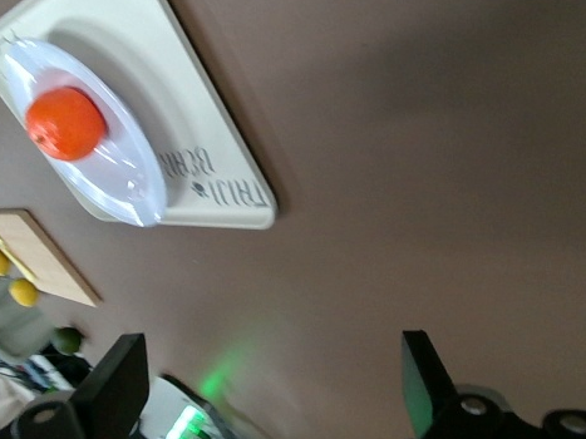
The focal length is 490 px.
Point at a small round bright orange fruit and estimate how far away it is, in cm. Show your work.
Pixel: (67, 126)
Opposite edges: (38, 96), (92, 150)
Span in pixels = √((92 − 38)² + (150 − 96)²) = 76 px
Real span ≈ 7.3 cm
Depth = focal length × real span ÷ span in pixels = 490 × 7.3 ÷ 76 = 47.1 cm
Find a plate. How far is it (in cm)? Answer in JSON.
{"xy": [119, 177], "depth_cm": 55.7}
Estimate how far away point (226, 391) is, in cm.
87.9
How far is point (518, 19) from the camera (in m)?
0.234
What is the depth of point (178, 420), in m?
0.986
